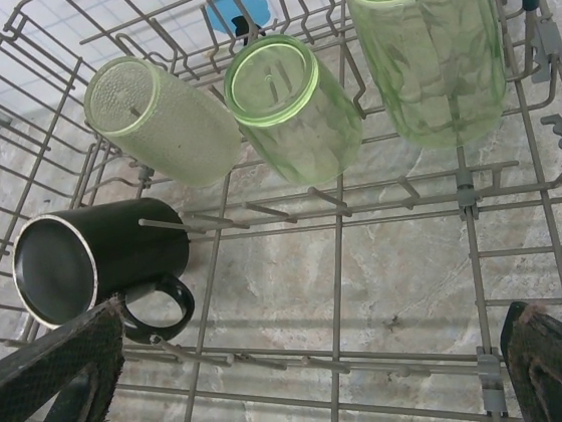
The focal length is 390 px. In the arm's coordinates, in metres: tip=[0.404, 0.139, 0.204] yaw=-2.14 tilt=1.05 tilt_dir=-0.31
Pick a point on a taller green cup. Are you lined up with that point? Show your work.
Taller green cup: at (425, 41)
Going straight down, the gripper lands at: (440, 379)
Gap right in the image ≈ 0.038 m (measured in the arm's xy plane; from this camera angle, the point appears left of the landing spot)
Gap up in the image ≈ 0.129 m
Image right, in the arm's axes = (cos(yaw), sin(yaw)) = (cos(-2.14), sin(-2.14)) = (-0.539, -0.842)
Image up, in the arm's axes = (-sin(yaw), cos(yaw)) = (0.842, -0.539)
Move = gap right × image right + gap up × image up = 0.038 × (-0.539, -0.842) + 0.129 × (0.842, -0.539) = (0.088, -0.102) m
New position = tip + move = (0.404, 0.139) + (0.088, -0.102) = (0.492, 0.037) m
Distance to move = √(0.088² + (-0.102)²) = 0.135 m
Lined up (within 0.02 m)? 0.135 ≥ 0.02, so no
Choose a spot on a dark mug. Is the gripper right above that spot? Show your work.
Dark mug: at (88, 256)
Going straight down, the gripper lands at: (440, 379)
Gap right in the image ≈ -0.190 m
Gap up in the image ≈ 0.069 m
Image right, in the arm's axes = (cos(yaw), sin(yaw)) = (cos(-2.14), sin(-2.14)) = (-0.539, -0.842)
Image up, in the arm's axes = (-sin(yaw), cos(yaw)) = (0.842, -0.539)
Move = gap right × image right + gap up × image up = -0.190 × (-0.539, -0.842) + 0.069 × (0.842, -0.539) = (0.161, 0.123) m
New position = tip + move = (0.404, 0.139) + (0.161, 0.123) = (0.565, 0.262) m
Distance to move = √(0.161² + 0.123²) = 0.203 m
Lined up (within 0.02 m)? 0.203 ≥ 0.02, so no
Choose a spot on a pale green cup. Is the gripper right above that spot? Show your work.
Pale green cup: at (164, 121)
Going straight down, the gripper lands at: (440, 379)
Gap right in the image ≈ -0.134 m
Gap up in the image ≈ 0.153 m
Image right, in the arm's axes = (cos(yaw), sin(yaw)) = (cos(-2.14), sin(-2.14)) = (-0.539, -0.842)
Image up, in the arm's axes = (-sin(yaw), cos(yaw)) = (0.842, -0.539)
Move = gap right × image right + gap up × image up = -0.134 × (-0.539, -0.842) + 0.153 × (0.842, -0.539) = (0.201, 0.030) m
New position = tip + move = (0.404, 0.139) + (0.201, 0.030) = (0.605, 0.169) m
Distance to move = √(0.201² + 0.030²) = 0.203 m
Lined up (within 0.02 m)? 0.203 ≥ 0.02, so no
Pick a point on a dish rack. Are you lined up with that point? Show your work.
Dish rack: at (338, 271)
Going straight down, the gripper lands at: (440, 379)
Gap right in the image ≈ -0.062 m
Gap up in the image ≈ 0.076 m
Image right, in the arm's axes = (cos(yaw), sin(yaw)) = (cos(-2.14), sin(-2.14)) = (-0.539, -0.842)
Image up, in the arm's axes = (-sin(yaw), cos(yaw)) = (0.842, -0.539)
Move = gap right × image right + gap up × image up = -0.062 × (-0.539, -0.842) + 0.076 × (0.842, -0.539) = (0.097, 0.011) m
New position = tip + move = (0.404, 0.139) + (0.097, 0.011) = (0.501, 0.150) m
Distance to move = √(0.097² + 0.011²) = 0.098 m
Lined up (within 0.02 m)? 0.098 ≥ 0.02, so no
